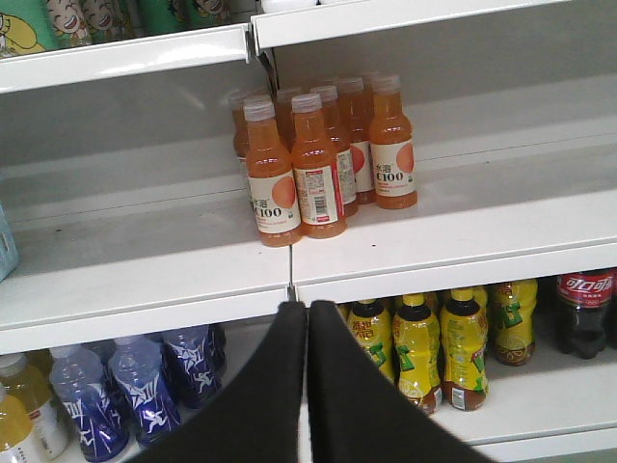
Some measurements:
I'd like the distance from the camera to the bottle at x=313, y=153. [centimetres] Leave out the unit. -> 63.5
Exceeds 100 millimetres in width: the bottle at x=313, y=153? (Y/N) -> N
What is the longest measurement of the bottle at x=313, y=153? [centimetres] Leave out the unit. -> 19.7
